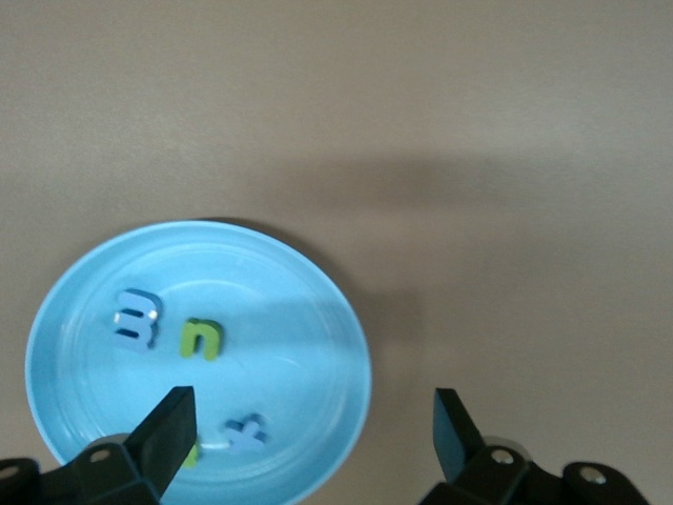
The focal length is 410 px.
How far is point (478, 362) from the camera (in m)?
0.283
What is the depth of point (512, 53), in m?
0.242
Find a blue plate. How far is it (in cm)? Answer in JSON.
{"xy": [315, 316], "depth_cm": 25.8}
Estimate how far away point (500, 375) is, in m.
0.287
